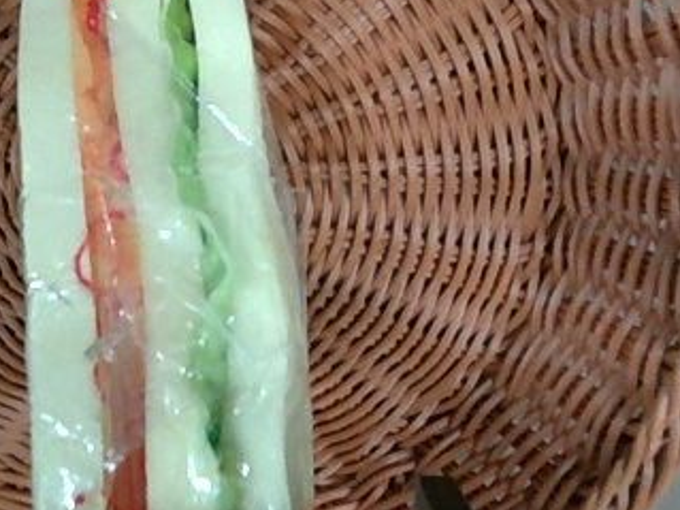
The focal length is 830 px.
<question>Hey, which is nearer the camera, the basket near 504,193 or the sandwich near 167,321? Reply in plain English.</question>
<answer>It's the sandwich.</answer>
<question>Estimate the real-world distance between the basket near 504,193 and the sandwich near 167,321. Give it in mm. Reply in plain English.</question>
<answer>Estimated: 111 mm.</answer>
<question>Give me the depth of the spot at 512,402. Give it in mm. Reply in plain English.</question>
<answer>Somewhere near 241 mm.</answer>
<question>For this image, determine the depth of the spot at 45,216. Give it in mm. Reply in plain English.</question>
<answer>I'd say 151 mm.</answer>
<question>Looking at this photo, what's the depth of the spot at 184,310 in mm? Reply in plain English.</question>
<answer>Its depth is about 148 mm.</answer>
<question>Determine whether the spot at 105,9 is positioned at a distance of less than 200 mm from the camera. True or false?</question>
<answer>True.</answer>
